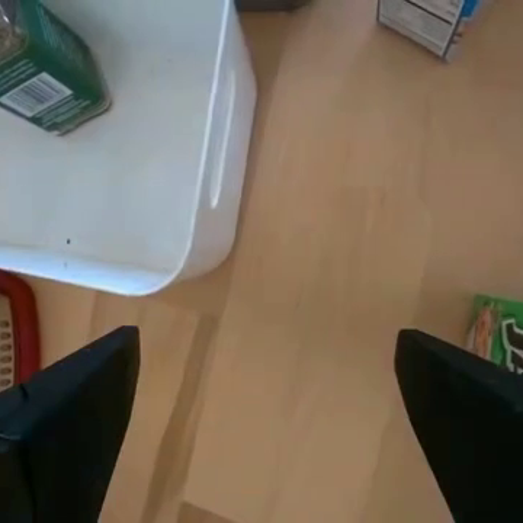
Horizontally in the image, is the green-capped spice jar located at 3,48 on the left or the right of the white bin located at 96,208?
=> left
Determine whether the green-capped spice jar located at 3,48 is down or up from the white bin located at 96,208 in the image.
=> up
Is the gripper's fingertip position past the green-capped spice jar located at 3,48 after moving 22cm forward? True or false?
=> True.
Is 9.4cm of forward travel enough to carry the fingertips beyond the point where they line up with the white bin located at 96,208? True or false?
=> False.
